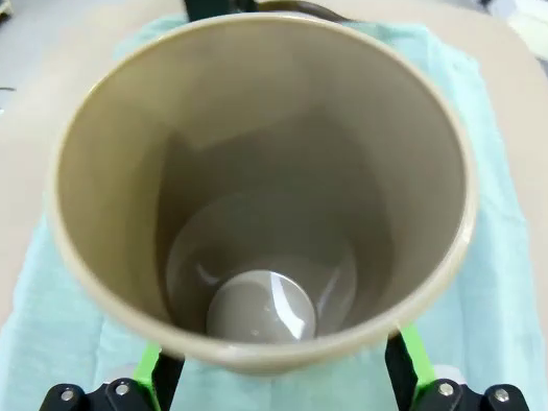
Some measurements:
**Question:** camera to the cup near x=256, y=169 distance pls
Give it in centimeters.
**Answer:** approx. 13.1 centimetres

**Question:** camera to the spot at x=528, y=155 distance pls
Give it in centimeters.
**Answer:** approx. 27.5 centimetres

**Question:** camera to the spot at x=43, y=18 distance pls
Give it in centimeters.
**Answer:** approx. 207.1 centimetres

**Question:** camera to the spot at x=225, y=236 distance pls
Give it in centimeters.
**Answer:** approx. 15.0 centimetres

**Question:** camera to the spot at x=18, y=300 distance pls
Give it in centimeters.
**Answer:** approx. 22.1 centimetres

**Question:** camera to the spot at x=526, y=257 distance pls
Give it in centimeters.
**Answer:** approx. 22.9 centimetres

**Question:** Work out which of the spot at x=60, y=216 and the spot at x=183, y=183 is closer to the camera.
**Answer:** the spot at x=60, y=216

